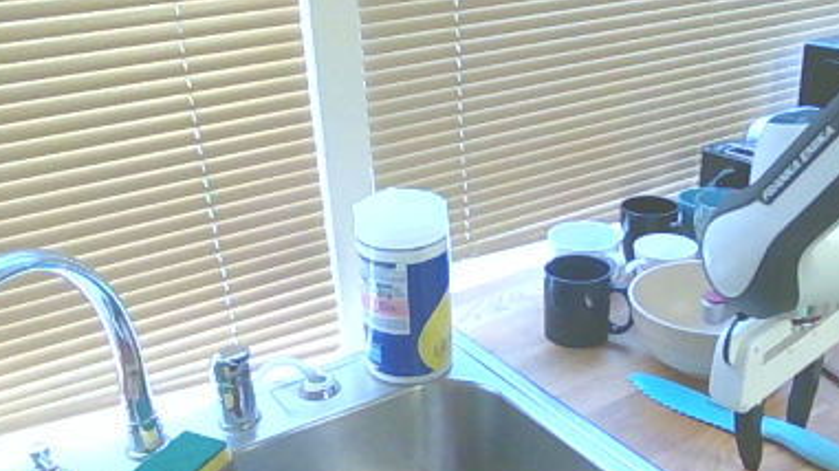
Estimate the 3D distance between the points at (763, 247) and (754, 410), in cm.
24.4
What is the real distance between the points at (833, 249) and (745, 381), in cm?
17.4
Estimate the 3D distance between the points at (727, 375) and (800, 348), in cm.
9.9
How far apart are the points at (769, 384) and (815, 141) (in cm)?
30.5
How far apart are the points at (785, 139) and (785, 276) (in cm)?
14.9
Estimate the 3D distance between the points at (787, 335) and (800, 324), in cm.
1.7
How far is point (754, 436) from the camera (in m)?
0.823
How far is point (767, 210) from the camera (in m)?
0.614
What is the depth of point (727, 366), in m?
0.766
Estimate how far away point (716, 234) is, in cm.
66.4
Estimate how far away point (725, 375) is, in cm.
77.0
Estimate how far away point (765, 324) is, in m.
0.772
